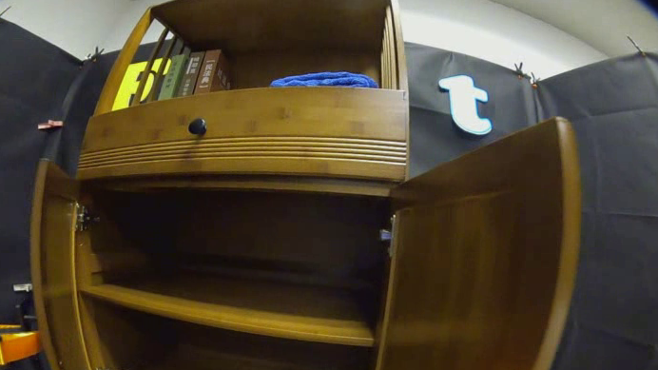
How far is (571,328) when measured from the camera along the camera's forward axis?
625 millimetres

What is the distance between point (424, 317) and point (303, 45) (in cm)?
85.7

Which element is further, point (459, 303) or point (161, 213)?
point (161, 213)

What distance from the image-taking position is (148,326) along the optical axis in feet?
1.930

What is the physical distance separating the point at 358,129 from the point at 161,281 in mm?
534

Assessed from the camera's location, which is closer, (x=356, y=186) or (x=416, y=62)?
(x=356, y=186)

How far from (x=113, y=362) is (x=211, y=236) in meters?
0.441

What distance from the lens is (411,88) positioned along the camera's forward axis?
3.285 ft

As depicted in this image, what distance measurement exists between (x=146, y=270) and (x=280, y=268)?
0.339 m

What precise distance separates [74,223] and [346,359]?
0.755 meters

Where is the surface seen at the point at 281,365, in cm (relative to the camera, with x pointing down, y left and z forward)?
(55.7, 12.9, 69.1)

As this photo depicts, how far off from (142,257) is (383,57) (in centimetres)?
84.3

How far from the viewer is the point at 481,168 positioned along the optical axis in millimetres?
164

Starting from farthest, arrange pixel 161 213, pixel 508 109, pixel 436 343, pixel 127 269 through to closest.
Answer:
pixel 508 109 → pixel 161 213 → pixel 127 269 → pixel 436 343

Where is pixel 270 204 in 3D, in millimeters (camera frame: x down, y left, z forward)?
(52, 147, 760)

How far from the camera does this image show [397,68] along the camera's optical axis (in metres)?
0.429

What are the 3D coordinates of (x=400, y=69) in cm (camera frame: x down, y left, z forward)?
(-20.1, -10.6, 42.3)

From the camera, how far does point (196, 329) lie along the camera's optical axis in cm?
72.5

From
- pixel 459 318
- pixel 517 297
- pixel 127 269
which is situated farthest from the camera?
pixel 127 269

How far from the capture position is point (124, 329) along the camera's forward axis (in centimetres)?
49.0

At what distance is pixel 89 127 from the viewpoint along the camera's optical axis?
42.6cm

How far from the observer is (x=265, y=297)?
53.7cm

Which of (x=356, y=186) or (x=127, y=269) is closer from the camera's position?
(x=356, y=186)
